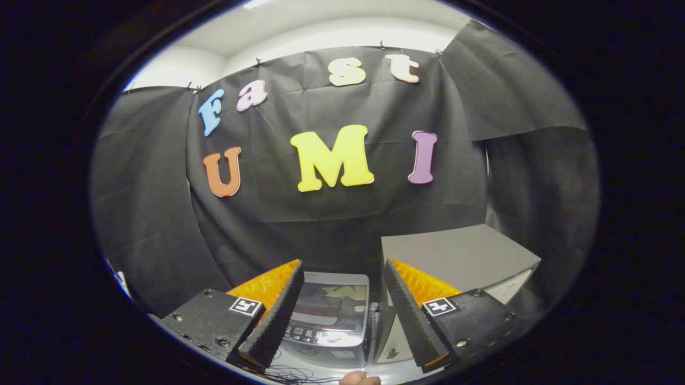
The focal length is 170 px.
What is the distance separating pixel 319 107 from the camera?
715mm

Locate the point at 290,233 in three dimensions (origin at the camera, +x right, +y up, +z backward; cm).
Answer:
(-30.6, -24.2, -87.1)

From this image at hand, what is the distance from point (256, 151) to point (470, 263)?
99.1cm

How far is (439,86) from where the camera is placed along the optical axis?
64.9cm

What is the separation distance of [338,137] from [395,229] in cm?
58.3

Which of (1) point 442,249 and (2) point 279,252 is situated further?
(2) point 279,252

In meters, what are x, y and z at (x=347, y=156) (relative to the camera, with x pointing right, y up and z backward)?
(-0.001, 0.194, -0.758)

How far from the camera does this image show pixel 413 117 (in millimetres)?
712

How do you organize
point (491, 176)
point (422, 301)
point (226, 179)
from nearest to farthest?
1. point (422, 301)
2. point (491, 176)
3. point (226, 179)

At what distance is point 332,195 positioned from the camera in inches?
31.83

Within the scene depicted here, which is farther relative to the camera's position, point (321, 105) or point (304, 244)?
point (304, 244)

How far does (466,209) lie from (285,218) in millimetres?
942

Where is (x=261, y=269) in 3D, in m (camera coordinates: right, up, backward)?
(-0.575, -0.576, -0.944)

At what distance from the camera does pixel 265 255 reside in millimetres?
917

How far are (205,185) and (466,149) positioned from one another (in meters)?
1.514

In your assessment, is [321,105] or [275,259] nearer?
[321,105]

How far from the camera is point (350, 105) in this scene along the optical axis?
0.710 m

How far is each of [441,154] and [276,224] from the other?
3.119 ft

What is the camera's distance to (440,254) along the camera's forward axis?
34.3 centimetres

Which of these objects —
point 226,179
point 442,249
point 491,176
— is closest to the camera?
point 442,249

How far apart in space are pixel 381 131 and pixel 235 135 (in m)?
0.785

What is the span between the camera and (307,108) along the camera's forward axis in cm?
71.7

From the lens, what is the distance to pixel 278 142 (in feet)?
2.501
